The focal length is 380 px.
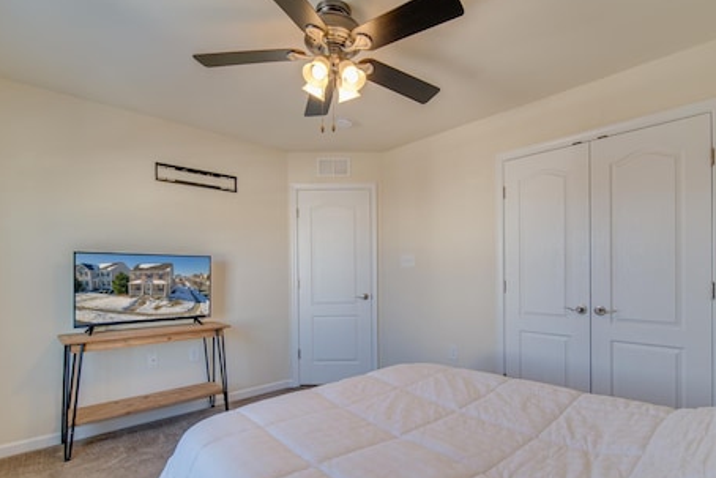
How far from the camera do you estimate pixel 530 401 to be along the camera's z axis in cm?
148

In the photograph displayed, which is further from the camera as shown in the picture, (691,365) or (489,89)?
(489,89)

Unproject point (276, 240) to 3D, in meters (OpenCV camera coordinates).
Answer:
(-0.82, 0.05, 4.08)

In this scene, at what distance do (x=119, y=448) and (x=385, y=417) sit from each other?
234 cm

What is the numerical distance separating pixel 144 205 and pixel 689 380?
4.12m

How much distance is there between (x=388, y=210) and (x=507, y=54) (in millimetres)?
2027

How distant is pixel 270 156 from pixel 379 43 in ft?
8.27

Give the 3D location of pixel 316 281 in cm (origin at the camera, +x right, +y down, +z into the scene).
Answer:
(-42, 49, 410)

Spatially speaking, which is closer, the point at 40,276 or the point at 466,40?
the point at 466,40

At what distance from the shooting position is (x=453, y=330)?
3406 mm

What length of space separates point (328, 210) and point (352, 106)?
1.33 meters

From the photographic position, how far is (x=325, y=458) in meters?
1.11

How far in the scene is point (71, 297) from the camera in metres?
2.95

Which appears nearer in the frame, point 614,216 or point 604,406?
point 604,406

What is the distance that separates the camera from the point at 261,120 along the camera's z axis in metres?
3.39

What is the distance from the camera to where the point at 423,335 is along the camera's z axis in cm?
366

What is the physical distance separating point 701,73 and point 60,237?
4349 millimetres

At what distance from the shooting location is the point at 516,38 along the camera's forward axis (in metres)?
2.15

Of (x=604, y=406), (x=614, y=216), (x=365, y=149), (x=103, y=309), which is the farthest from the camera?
(x=365, y=149)

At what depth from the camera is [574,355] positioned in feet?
8.38

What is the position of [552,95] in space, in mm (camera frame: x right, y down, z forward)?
(1466, -1048, 2805)

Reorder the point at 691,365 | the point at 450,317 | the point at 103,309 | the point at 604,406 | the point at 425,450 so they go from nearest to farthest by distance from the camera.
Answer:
the point at 425,450, the point at 604,406, the point at 691,365, the point at 103,309, the point at 450,317

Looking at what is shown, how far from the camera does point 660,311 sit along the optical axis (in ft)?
7.21
